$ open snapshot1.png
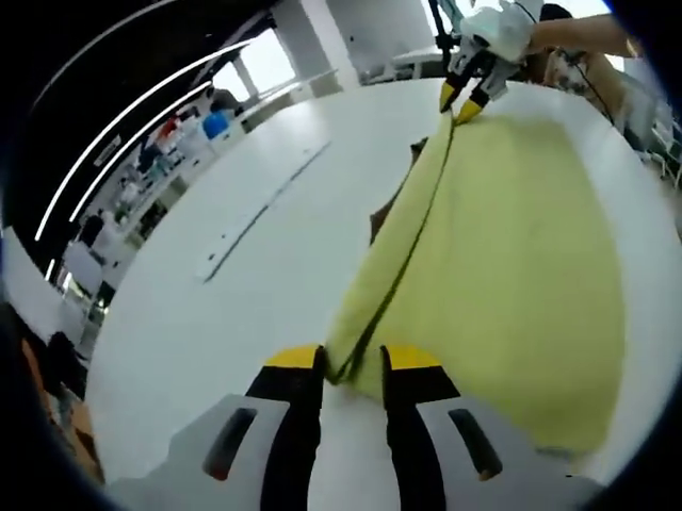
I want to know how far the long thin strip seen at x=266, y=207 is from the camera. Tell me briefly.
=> Around 28.8 centimeters.
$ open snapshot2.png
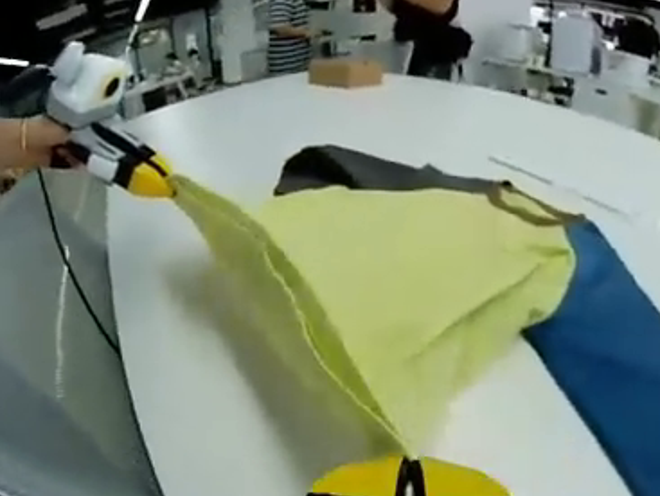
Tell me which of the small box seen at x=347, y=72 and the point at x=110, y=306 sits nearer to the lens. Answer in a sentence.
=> That would be the point at x=110, y=306.
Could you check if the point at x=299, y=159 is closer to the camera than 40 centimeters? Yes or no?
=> No.
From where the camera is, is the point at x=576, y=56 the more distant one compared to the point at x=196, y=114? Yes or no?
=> Yes.
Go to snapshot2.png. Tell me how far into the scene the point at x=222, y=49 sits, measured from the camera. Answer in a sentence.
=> Its depth is about 482.9 centimeters.
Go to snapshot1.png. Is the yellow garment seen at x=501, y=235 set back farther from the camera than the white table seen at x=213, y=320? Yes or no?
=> No.
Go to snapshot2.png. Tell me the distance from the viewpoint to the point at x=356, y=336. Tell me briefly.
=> Approximately 27.4 centimeters.
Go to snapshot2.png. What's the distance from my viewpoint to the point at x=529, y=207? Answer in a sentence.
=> It's roughly 39.9 centimeters from the lens.
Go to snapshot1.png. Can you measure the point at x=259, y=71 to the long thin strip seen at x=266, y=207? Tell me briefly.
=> ~580.3 centimeters
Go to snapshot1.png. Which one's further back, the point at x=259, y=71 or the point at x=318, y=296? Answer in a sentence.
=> The point at x=259, y=71 lies farther out.
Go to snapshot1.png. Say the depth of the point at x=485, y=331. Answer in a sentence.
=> It's 10.3 centimeters away.
